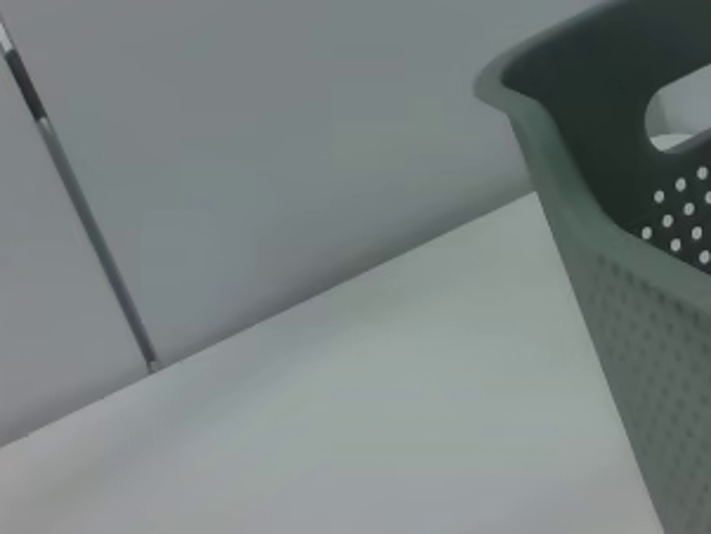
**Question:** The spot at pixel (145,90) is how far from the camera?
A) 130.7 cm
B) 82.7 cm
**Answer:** B

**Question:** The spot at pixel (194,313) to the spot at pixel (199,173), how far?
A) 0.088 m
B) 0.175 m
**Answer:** A

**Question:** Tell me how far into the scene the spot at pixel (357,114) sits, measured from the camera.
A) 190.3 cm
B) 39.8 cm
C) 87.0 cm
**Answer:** C

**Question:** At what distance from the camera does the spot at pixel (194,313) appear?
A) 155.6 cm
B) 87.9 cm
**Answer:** B

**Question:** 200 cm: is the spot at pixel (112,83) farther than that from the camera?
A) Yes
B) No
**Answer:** B

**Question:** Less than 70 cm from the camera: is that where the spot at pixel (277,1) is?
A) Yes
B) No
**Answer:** B

